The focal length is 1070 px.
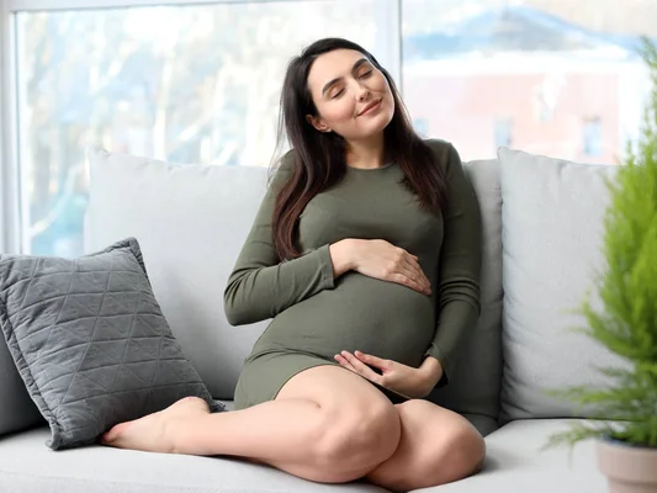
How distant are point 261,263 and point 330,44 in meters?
0.51

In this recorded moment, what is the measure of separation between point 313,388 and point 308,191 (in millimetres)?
520

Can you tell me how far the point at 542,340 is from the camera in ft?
7.32

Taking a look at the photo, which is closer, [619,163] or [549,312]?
[619,163]

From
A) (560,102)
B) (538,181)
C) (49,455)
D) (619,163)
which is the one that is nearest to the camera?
(619,163)

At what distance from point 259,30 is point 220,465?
1774mm

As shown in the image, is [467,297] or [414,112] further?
[414,112]

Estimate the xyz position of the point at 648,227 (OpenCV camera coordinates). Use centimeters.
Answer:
(28, -2, 95)

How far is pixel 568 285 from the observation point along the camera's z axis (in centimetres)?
222

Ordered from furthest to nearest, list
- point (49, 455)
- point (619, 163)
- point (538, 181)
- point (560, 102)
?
point (560, 102)
point (538, 181)
point (49, 455)
point (619, 163)

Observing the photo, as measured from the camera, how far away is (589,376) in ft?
7.23

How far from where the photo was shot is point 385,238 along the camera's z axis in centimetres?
224

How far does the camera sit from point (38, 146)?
3497 mm

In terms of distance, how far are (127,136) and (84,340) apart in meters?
1.43

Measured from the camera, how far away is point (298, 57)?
7.82 feet

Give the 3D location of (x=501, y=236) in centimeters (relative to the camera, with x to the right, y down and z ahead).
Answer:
(38, -2, 235)

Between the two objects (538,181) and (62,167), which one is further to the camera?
(62,167)

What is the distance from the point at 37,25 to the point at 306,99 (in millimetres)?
1479

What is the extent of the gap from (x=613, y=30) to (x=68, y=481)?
6.63ft

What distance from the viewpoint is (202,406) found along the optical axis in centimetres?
206

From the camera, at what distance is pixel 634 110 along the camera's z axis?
3.07 m

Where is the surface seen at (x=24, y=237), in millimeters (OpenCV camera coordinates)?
(-1004, -30, 3507)

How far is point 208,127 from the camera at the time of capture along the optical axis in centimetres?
335
